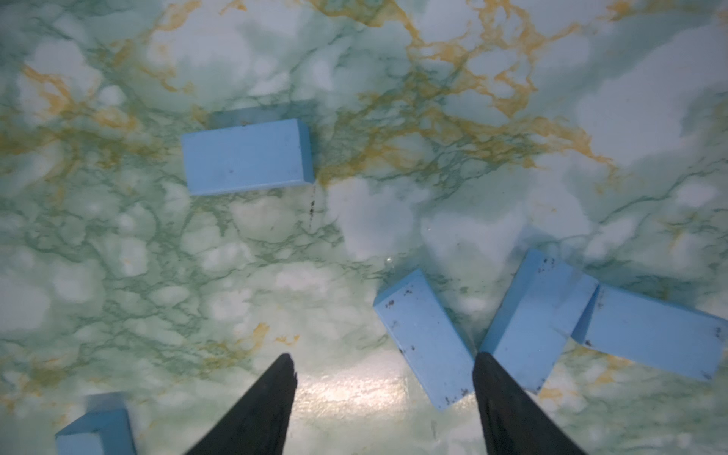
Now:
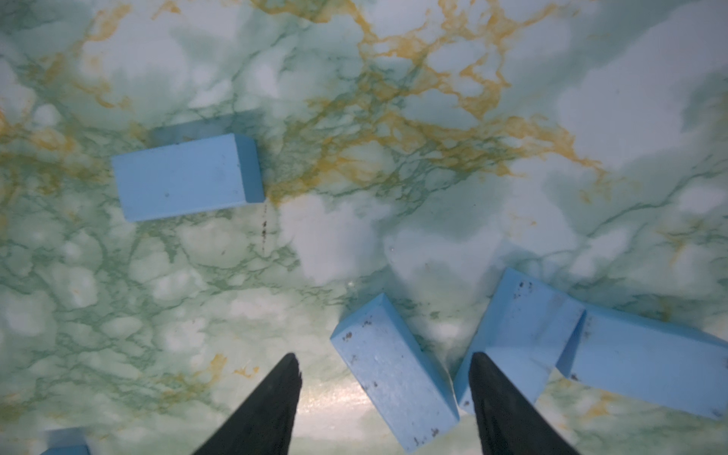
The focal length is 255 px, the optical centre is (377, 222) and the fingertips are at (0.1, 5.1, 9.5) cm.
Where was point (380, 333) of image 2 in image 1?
[419, 301]
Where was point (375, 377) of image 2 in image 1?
[412, 341]
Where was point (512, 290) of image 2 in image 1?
[536, 266]
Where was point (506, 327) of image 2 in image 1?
[530, 298]
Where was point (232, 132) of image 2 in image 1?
[291, 118]
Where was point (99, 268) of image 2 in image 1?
[151, 239]
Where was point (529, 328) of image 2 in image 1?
[550, 299]
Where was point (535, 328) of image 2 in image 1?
[555, 300]
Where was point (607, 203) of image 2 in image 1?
[617, 195]
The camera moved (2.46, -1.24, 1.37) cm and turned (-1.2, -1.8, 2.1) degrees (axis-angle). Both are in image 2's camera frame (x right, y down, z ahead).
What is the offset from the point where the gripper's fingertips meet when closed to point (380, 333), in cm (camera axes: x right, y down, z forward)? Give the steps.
Match in image 1: (419, 301)
Lens distortion: small
Without the rotation = (419, 301) rotated by (1.2, 1.8, -2.1) degrees = (430, 294)
Shift in x = 430 - 380 = 50 px
Pixels from centre = 430 - 377 = 53 px
Depth = (focal length · move right - pixels from centre · move ahead) / shift = (255 · 2.46 - 53 · 1.37) / 50 = (627.3 - 72.61) / 50 = 554.69 / 50 = 11.1 cm
Right of the camera ≈ 0.1 cm
Down from the camera ≈ 4.5 cm
Offset = (right, down, depth) - fingertips = (0.1, 4.5, 11.1) - (0.1, 5.1, 9.5) = (0.0, -0.6, 1.6) cm
Between the fingers? no
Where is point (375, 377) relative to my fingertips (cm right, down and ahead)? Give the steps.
Match in image 1: (412, 341)
Lens distortion: small
Without the rotation = (412, 341) rotated by (1.2, 1.8, -2.1) degrees = (424, 334)
Shift in x = 424 - 375 = 49 px
Pixels from centre = 424 - 377 = 47 px
Depth = (focal length · move right - pixels from centre · move ahead) / shift = (255 · 2.46 - 47 · 1.37) / 49 = (627.3 - 64.39) / 49 = 562.91 / 49 = 11.5 cm
Right of the camera ≈ -0.1 cm
Down from the camera ≈ 6.5 cm
Offset = (right, down, depth) - fingertips = (-0.1, 6.5, 11.5) - (0.1, 5.1, 9.5) = (-0.2, 1.4, 2.0) cm
Between the fingers? no
